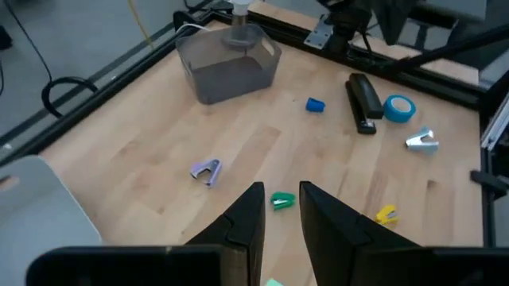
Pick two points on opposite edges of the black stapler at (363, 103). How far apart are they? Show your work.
True size ≈ 6.5 cm
Endpoints: (350, 107), (379, 99)
Size in the image = √((379 − 350)² + (107 − 99)²) = 30 px
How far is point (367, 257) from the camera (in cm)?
5.3
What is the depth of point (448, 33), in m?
0.786
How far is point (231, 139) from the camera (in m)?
0.491
